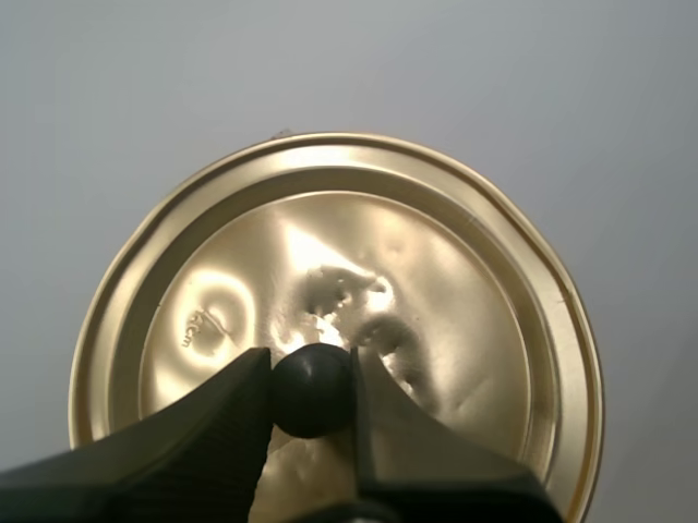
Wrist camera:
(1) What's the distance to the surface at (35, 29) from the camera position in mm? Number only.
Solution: 272
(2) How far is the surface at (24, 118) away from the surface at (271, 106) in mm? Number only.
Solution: 156
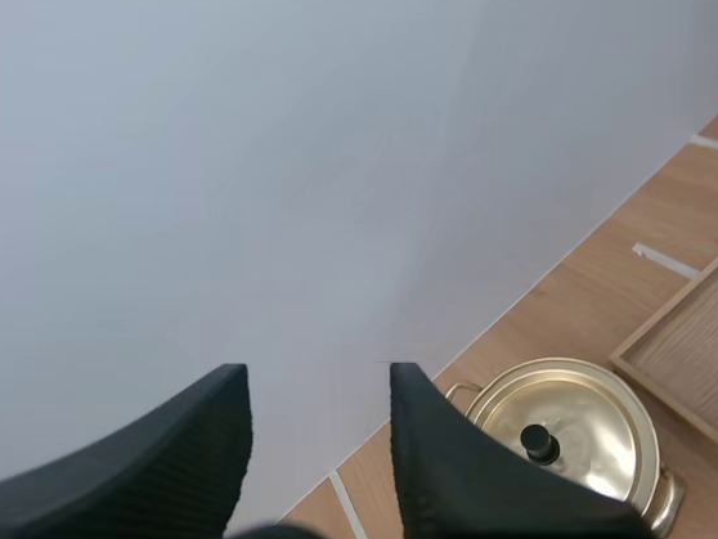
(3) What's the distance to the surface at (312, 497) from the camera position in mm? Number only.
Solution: 593
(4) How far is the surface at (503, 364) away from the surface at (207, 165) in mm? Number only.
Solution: 350
